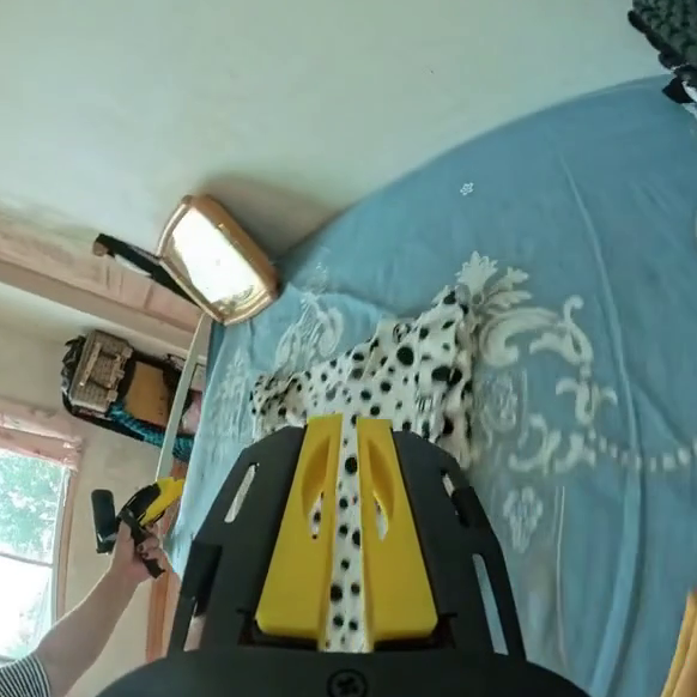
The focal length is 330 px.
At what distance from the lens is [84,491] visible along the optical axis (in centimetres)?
214.8

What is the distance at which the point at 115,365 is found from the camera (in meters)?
1.89

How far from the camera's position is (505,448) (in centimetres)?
28.9

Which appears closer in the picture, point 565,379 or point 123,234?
point 565,379

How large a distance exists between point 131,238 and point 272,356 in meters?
0.72

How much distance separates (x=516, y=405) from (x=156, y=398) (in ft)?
7.89

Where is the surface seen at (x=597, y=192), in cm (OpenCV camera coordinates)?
(27.7, -19.5, 30.7)

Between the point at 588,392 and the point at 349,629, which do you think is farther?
the point at 349,629

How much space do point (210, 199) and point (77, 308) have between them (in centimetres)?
152.4

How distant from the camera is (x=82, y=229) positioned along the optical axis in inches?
39.55

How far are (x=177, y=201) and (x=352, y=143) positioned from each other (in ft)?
1.66

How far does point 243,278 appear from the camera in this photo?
2.944ft

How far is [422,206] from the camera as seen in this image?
0.54 m

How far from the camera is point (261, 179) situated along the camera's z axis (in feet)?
2.38

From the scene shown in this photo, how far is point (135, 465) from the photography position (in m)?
2.52

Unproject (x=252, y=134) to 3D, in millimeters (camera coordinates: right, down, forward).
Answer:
(-192, -450, 619)

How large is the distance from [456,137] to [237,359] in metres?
0.77

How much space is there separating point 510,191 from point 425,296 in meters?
0.19

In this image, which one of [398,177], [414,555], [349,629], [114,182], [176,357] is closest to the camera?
[414,555]

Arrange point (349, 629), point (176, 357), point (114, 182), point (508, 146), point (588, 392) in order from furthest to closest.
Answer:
point (176, 357), point (114, 182), point (508, 146), point (349, 629), point (588, 392)

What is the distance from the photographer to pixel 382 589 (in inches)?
2.21

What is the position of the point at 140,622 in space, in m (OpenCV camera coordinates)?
(-1.996, 2.401, 2.015)

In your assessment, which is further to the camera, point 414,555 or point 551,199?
point 551,199
